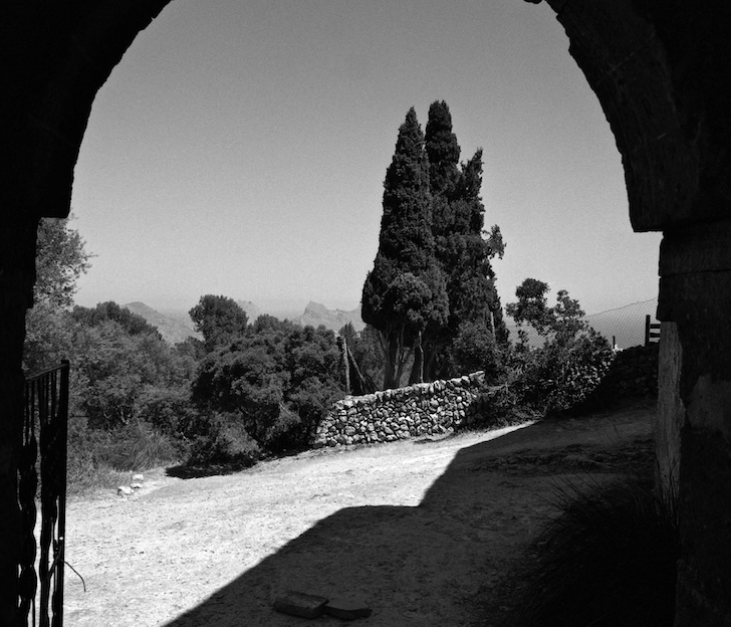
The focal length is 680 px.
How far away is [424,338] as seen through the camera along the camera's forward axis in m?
22.6

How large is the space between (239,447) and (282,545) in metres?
9.73

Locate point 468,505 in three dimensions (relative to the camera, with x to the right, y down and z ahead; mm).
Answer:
(1139, 2129, 7475)

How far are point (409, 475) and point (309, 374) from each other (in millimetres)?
7997

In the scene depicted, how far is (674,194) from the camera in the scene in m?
2.04

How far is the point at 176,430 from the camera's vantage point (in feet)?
62.9

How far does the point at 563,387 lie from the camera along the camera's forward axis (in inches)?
584

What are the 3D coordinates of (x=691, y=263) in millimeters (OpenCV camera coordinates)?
(987, -149, 2095)

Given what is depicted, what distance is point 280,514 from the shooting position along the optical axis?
25.6ft

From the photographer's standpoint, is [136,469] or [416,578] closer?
[416,578]

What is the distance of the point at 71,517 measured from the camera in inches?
324

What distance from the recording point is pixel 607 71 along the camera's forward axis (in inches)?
90.3

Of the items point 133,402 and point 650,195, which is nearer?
point 650,195

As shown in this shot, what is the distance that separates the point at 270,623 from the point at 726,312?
13.1ft

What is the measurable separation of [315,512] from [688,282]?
635 cm

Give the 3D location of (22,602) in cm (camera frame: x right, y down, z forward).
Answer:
(-112, 94, 217)

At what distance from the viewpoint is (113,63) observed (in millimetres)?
2269

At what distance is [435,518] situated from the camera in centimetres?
710

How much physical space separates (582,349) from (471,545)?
971 cm

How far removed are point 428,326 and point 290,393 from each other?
20.4 feet

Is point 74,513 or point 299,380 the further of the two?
point 299,380

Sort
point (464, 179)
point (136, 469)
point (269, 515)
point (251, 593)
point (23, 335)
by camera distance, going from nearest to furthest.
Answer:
point (23, 335)
point (251, 593)
point (269, 515)
point (136, 469)
point (464, 179)

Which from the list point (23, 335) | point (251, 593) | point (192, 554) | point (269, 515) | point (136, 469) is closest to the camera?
point (23, 335)
